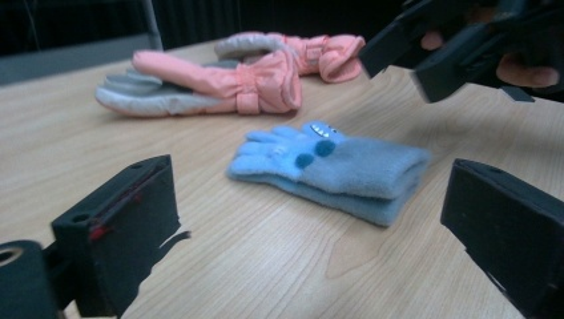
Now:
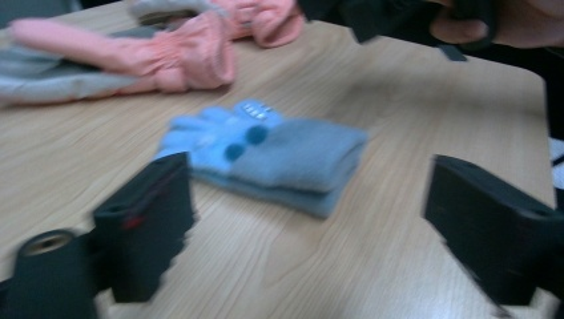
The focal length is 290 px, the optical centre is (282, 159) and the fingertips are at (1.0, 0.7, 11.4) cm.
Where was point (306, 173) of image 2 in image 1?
[371, 179]
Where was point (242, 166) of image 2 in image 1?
[311, 173]
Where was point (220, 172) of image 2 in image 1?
[290, 176]
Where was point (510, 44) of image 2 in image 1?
out of view
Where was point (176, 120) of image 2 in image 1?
[251, 133]
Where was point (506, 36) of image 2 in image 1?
out of view
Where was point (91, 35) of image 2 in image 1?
[189, 63]
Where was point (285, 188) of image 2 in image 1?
[350, 194]
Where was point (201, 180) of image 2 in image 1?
[272, 184]
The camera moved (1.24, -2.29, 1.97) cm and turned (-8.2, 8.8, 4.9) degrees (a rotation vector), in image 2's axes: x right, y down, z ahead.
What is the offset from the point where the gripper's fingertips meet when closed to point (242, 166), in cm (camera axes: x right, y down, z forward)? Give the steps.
Same point in image 1: (311, 173)
Lens distortion: small
Without the rotation = (311, 173) rotated by (8.2, -8.8, -4.9) degrees = (266, 131)
Parallax in y = 131 - 166 = -35 px
Pixels from centre = 131 - 159 = -28 px
Depth = (focal length * move down - pixels from centre * move ahead) / parallax = (290 * (-2.29) - (-28) * 1.97) / (-35) = (-664.1 - (-55.16)) / (-35) = -608.94 / (-35) = 17.4 cm
Right of the camera = (x - centre x) * depth / focal length = (242 - 282) * 17.4 / 290 = -2.4 cm
Down from the camera = (y - centre y) * depth / focal length = (166 - 159) * 17.4 / 290 = 0.4 cm
Offset = (right, down, depth) - fingertips = (-2.4, 0.4, 17.4) - (1.0, 0.7, 11.4) = (-3.4, -0.3, 6.0) cm
Between the fingers? no
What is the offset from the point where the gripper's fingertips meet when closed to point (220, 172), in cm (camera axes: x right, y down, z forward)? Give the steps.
Same point in image 1: (290, 176)
Lens distortion: small
Without the rotation = (290, 176) rotated by (8.2, -8.8, -4.9) degrees = (245, 136)
Parallax in y = 136 - 172 = -36 px
Pixels from centre = 136 - 159 = -23 px
Depth = (focal length * move down - pixels from centre * move ahead) / parallax = (290 * (-2.29) - (-23) * 1.97) / (-36) = (-664.1 - (-45.31)) / (-36) = -618.79 / (-36) = 17.2 cm
Right of the camera = (x - centre x) * depth / focal length = (220 - 282) * 17.2 / 290 = -3.7 cm
Down from the camera = (y - centre y) * depth / focal length = (172 - 159) * 17.2 / 290 = 0.8 cm
Offset = (right, down, depth) - fingertips = (-3.7, 0.8, 17.2) - (1.0, 0.7, 11.4) = (-4.7, 0.1, 5.8) cm
Between the fingers? no
